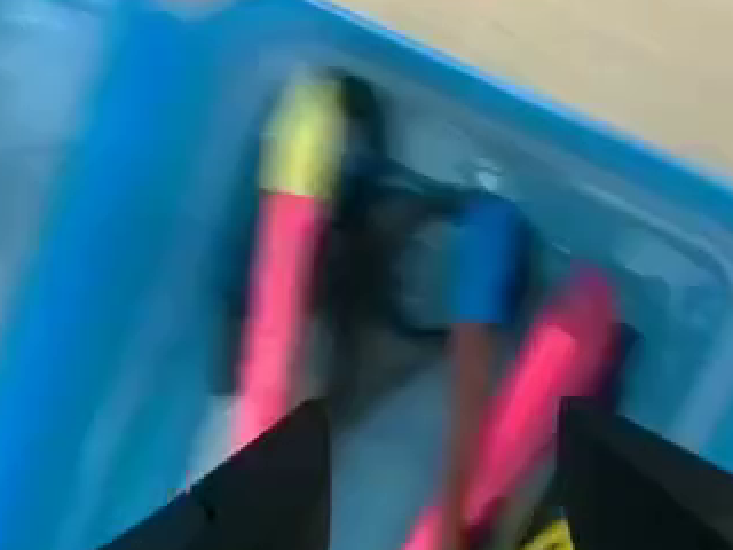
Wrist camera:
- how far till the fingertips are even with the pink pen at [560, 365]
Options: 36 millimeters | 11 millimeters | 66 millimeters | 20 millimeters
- 36 millimeters
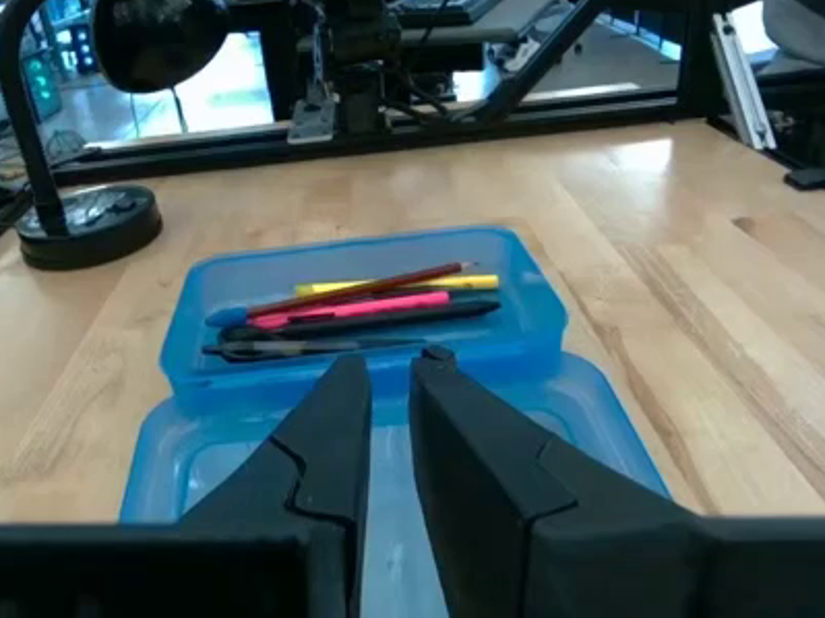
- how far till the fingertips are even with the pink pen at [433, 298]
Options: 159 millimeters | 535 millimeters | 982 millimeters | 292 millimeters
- 292 millimeters
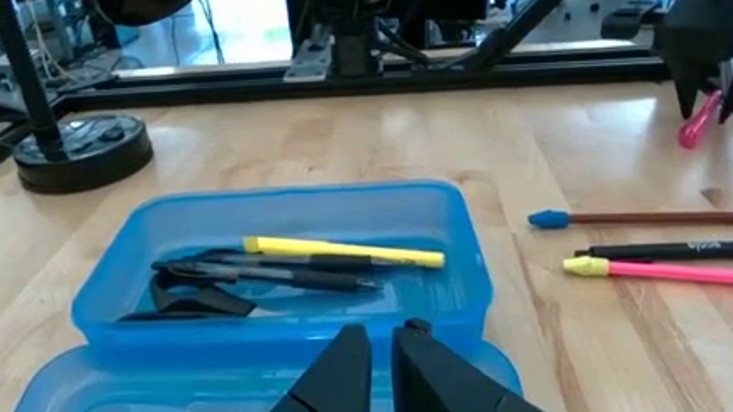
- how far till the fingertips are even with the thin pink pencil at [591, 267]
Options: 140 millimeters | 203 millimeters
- 203 millimeters
